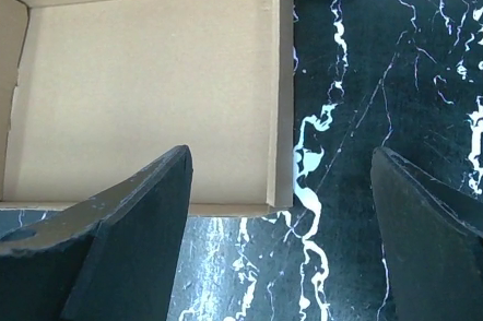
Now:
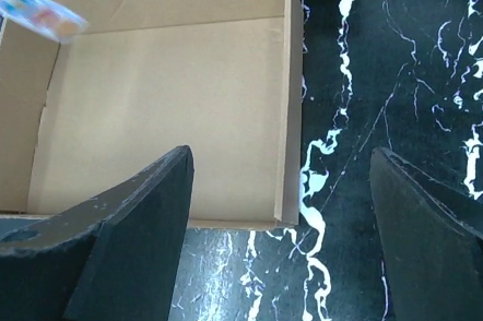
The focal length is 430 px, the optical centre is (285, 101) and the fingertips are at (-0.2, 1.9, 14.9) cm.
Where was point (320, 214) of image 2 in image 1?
[316, 195]
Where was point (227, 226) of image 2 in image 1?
[218, 213]
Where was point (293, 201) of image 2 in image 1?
[286, 182]
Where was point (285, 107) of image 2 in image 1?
[276, 82]
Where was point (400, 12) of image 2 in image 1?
out of view
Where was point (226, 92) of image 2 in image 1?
[212, 66]
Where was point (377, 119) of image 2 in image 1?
[375, 92]
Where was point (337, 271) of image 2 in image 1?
[334, 254]
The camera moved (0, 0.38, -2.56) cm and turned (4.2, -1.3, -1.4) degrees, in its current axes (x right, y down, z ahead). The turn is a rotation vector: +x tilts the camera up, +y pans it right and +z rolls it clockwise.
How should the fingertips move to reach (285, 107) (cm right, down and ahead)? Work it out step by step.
In image 1: (276, 82)
Lens distortion: small
With the camera's turn undone = (276, 82) rotated by (-4.2, 1.3, 1.4) degrees = (286, 113)
Disparity in y = 113 - 107 = 6 px, too small to triangulate
Depth by eye ≈ 29.3 cm
Right of the camera = (x - centre x) × depth / focal length = (285 - 285) × 29.3 / 430 = 0.0 cm
Down from the camera = (y - centre y) × depth / focal length = (107 - 101) × 29.3 / 430 = 0.4 cm
Offset = (right, down, depth) - fingertips = (0.0, 0.4, 29.3) - (-0.2, 1.9, 14.9) = (0.2, -1.5, 14.4) cm
Between the fingers? no
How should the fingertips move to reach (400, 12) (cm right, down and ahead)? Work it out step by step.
In image 1: out of view, so can't triangulate
Depth by eye ≈ 36.0 cm
Right of the camera = (x - centre x) × depth / focal length = (400 - 285) × 36.0 / 430 = 9.6 cm
Down from the camera = (y - centre y) × depth / focal length = (12 - 101) × 36.0 / 430 = -7.5 cm
Offset = (right, down, depth) - fingertips = (9.6, -7.5, 36.0) - (-0.2, 1.9, 14.9) = (9.8, -9.4, 21.1) cm
Between the fingers? no
